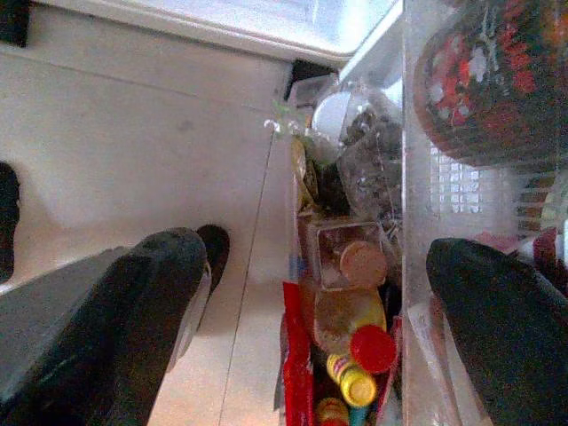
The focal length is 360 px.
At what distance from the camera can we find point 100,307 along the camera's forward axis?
6.2cm

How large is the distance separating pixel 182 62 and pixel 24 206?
0.348 m

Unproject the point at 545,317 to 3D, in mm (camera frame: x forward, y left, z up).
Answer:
(65, -47, -20)

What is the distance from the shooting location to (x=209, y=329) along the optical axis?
0.642m

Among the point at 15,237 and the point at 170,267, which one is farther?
the point at 15,237

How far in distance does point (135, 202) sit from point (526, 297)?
0.615 m

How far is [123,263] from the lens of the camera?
7.3 cm

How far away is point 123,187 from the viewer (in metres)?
0.601

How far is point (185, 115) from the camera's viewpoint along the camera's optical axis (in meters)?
0.609

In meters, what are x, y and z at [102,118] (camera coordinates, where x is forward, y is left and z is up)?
(0.588, 0.300, 0.148)

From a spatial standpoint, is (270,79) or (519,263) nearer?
(519,263)

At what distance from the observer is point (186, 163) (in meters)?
0.616

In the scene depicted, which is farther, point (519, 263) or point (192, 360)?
point (192, 360)

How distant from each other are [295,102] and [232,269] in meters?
0.314

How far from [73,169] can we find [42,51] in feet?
0.615

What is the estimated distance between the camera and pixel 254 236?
2.092ft

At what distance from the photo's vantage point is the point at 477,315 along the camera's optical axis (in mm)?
80

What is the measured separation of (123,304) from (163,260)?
15 millimetres

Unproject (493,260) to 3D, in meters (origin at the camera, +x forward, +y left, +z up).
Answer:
(0.081, -0.047, -0.012)

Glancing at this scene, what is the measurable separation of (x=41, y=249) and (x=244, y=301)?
1.140 ft

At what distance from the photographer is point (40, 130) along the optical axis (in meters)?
0.575
